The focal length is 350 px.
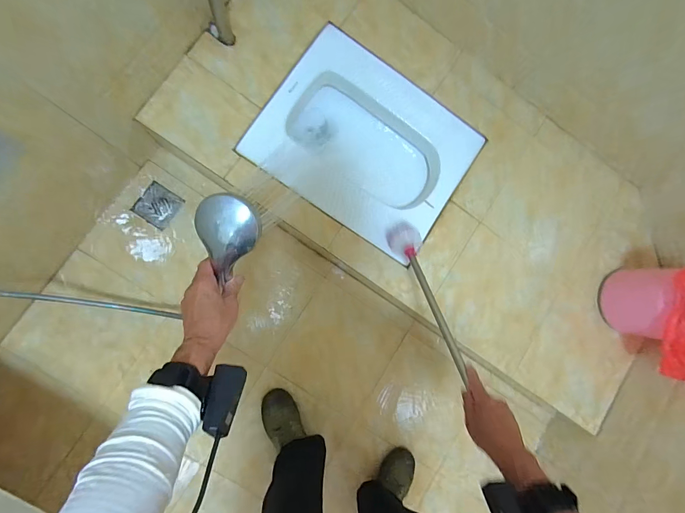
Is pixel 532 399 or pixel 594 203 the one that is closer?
pixel 594 203

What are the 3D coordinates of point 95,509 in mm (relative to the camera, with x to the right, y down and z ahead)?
(-179, 184, 251)

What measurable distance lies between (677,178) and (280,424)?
1.244 m

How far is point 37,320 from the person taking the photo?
88.3 centimetres

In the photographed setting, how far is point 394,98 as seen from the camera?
91.9 centimetres

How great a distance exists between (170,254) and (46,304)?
12.29 inches

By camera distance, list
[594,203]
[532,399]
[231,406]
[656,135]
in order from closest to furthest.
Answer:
[231,406], [656,135], [594,203], [532,399]

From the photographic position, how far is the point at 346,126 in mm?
1024

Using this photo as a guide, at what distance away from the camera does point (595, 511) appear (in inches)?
36.26

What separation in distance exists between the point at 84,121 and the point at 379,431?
1.063 meters

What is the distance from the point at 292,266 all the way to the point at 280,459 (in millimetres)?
516

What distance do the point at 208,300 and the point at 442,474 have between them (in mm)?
975

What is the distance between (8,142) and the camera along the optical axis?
0.597m

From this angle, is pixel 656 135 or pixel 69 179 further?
pixel 656 135

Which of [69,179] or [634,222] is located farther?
[634,222]

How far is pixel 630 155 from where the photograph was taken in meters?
0.955

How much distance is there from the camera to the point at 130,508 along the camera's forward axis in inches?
10.17

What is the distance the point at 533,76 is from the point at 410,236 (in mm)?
534

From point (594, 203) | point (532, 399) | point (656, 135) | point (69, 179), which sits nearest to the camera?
point (69, 179)

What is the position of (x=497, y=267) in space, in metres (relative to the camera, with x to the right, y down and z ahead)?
(0.418, 0.030, 0.931)

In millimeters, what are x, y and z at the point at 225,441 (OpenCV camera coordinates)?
(-314, 499, 932)

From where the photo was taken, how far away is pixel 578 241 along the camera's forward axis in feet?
3.201

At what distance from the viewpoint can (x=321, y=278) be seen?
1000mm
